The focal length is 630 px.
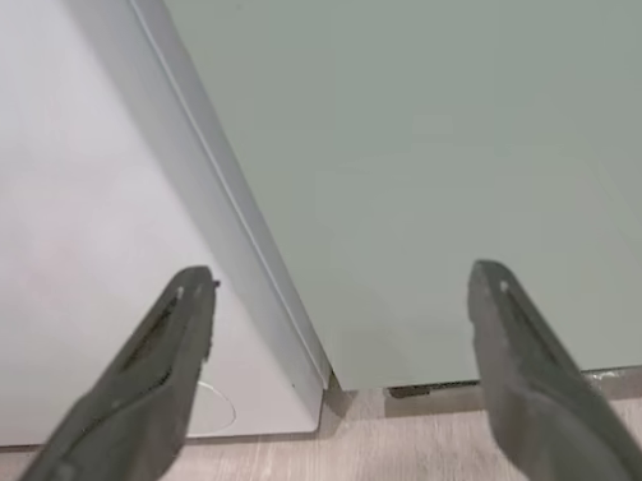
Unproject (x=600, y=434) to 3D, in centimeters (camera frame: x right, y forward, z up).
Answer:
(3.2, 7.2, -2.2)

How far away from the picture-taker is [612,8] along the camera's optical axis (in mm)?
245

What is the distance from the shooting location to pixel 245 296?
40.8 cm

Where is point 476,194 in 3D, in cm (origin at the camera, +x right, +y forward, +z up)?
(8.2, 32.7, 2.4)

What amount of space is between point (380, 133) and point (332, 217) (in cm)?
6.5

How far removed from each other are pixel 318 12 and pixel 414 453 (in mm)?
389

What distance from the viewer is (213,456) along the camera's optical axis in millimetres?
574

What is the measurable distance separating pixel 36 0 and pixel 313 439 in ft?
1.391

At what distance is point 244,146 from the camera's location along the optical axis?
0.313m

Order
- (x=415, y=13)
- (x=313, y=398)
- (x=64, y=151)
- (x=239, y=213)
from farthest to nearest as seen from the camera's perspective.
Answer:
(x=313, y=398) > (x=239, y=213) > (x=64, y=151) > (x=415, y=13)

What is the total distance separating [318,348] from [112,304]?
150 millimetres

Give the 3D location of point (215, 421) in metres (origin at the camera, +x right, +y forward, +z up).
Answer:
(-0.087, 0.529, -0.149)

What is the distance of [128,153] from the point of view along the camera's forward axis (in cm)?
31.5

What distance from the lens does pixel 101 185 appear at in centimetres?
33.4

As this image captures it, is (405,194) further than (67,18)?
Yes

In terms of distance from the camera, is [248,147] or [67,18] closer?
[67,18]

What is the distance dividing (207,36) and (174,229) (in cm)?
12.6

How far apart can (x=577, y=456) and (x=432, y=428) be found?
0.487m

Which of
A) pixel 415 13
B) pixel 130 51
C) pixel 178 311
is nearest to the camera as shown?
pixel 178 311

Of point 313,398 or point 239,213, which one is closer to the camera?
point 239,213

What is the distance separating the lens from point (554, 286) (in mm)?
378

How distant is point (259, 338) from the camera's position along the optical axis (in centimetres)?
43.5

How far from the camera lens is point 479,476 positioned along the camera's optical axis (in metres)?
0.497
